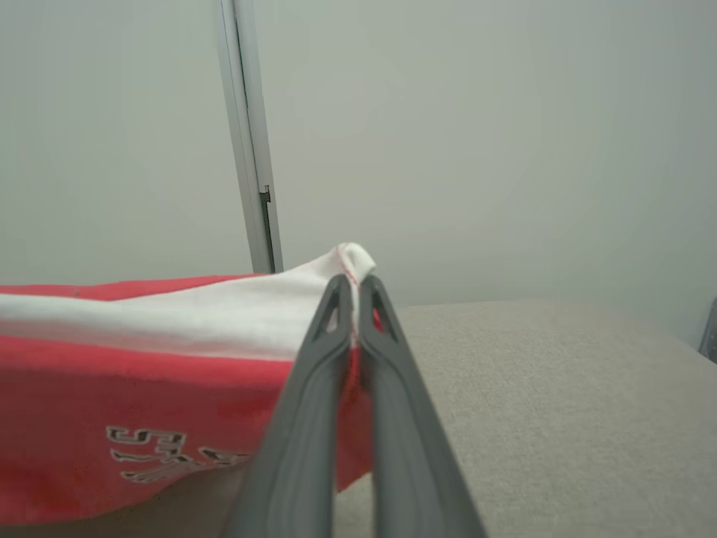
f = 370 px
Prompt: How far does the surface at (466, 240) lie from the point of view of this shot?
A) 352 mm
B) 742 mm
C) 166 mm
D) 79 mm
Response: B

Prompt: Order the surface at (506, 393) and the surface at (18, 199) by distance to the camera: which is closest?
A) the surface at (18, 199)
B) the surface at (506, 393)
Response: B

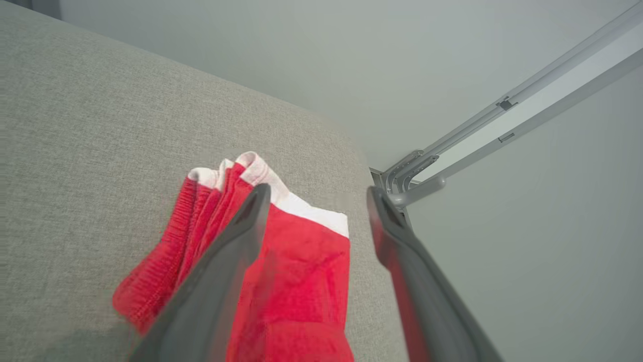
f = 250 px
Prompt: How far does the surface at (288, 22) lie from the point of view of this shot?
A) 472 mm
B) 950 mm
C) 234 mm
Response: A

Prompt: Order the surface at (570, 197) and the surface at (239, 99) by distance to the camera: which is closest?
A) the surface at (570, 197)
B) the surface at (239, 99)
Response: B

